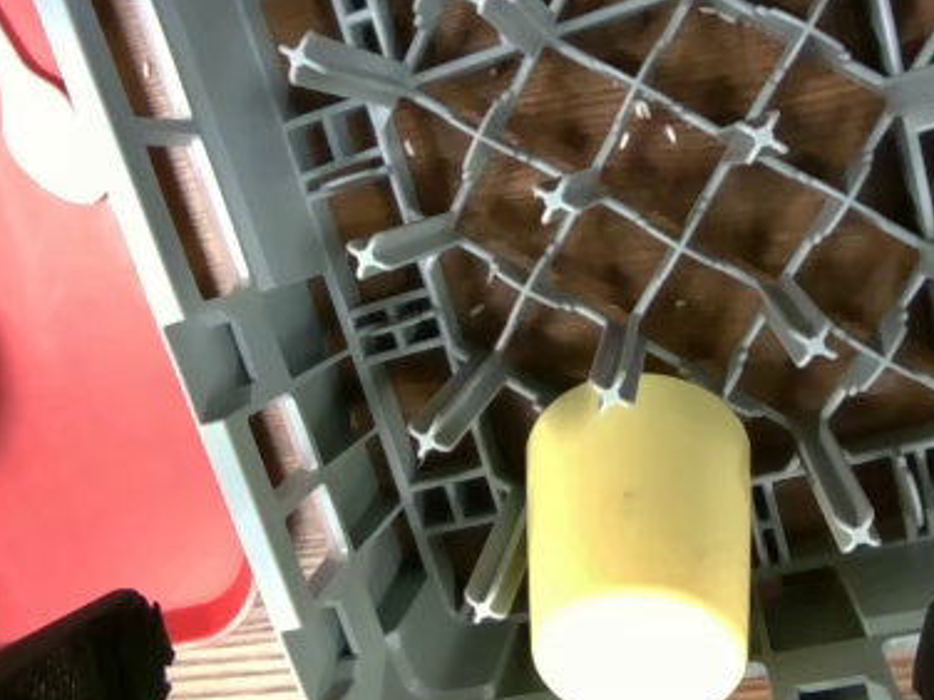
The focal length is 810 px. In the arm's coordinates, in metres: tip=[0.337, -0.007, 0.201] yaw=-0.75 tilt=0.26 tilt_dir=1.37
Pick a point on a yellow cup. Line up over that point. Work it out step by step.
Yellow cup: pixel (637, 542)
Where the gripper would land: (602, 370)
Error right in the picture: about 0.011 m
Error up in the picture: about -0.040 m
Picture right, in the arm's axes = (cos(yaw), sin(yaw)) = (cos(-0.75), sin(-0.75)) = (0.732, -0.682)
Picture up, in the arm's axes = (-sin(yaw), cos(yaw)) = (0.682, 0.732)
Move = error right * picture right + error up * picture up = 0.011 * (0.732, -0.682) + (-0.040) * (0.682, 0.732) = (-0.019, -0.037) m
New position = tip + move = (0.337, -0.007) + (-0.019, -0.037) = (0.318, -0.044) m
Distance to move = sqrt((-0.019)^2 + (-0.037)^2) = 0.042 m
Lined up before moving (within 0.02 m)? 0.042 >= 0.02, so no
